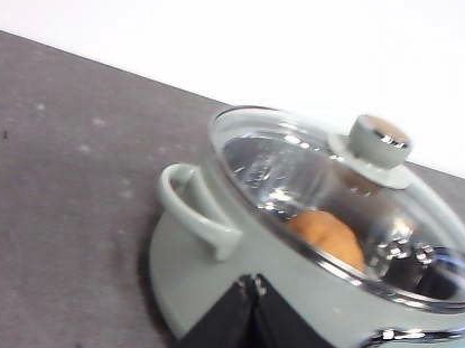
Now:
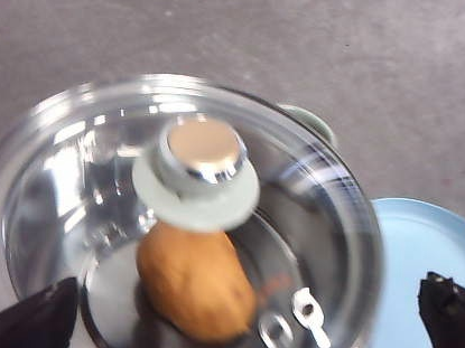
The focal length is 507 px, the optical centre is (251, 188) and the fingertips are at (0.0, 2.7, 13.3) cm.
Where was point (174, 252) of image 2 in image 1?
[318, 224]
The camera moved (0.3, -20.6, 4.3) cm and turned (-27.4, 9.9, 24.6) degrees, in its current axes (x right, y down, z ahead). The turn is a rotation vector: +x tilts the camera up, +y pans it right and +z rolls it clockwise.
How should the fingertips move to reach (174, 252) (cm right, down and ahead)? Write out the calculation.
Match in image 1: (318, 224)
Lens distortion: small
With the camera's turn undone = (318, 224) rotated by (27.4, -9.9, -24.6) degrees = (187, -38)
Shift in y = -38 - 252 = -290 px
Pixels from centre = -38 - 188 = -226 px
Depth = (focal length * move down - pixels from centre * move ahead) / shift = (507 * (-20.6) - (-226) * 4.3) / (-290) = (-10444.2 - (-971.8)) / (-290) = -9472.4 / (-290) = 32.7 cm
Right of the camera = (x - centre x) * depth / focal length = (174 - 251) * 32.7 / 507 = -5.0 cm
Down from the camera = (y - centre y) * depth / focal length = (252 - 188) * 32.7 / 507 = 4.1 cm
Offset = (right, down, depth) - fingertips = (-5.0, 4.1, 32.7) - (0.0, 2.7, 13.3) = (-5.0, 1.4, 19.4) cm
Is that point where the fingertips would close? no
